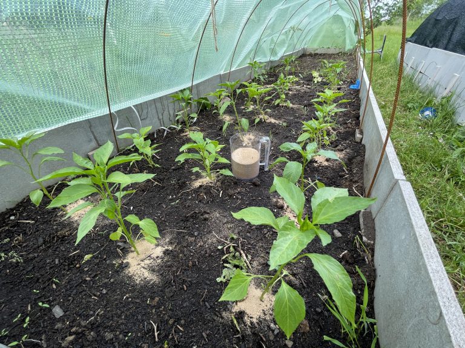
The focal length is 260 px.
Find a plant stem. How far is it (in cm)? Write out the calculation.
Position in the image: (121, 220)
Edge pixels: (104, 181), (137, 255)
Size in the image = √((137 - 104)² + (255 - 181)²) = 81 px
Physical size ≈ 20.2 cm
Depth = focal length · physical size / size in the image = 260 · 20.2 / 81 = 64.8 cm
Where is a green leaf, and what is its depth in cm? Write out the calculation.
Position in the image: (336, 283)
Edge pixels: (319, 254), (354, 321)
Size in the image = √((354 - 319)² + (321 - 254)²) = 76 px
Physical size ≈ 11.7 cm
Depth = focal length · physical size / size in the image = 260 · 11.7 / 76 = 40.0 cm
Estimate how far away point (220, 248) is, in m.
0.690
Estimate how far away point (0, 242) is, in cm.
71.9
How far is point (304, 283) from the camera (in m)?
0.614
